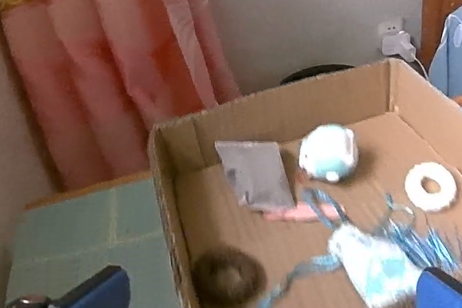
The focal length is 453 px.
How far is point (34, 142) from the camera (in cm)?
63.7
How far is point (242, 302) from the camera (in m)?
0.312
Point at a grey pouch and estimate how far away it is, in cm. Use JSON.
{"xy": [257, 174], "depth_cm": 39.0}
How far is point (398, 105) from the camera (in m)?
0.462
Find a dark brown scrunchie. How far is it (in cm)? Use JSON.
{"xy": [227, 277], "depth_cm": 32.2}
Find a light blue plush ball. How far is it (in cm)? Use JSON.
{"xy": [329, 154], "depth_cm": 37.4}
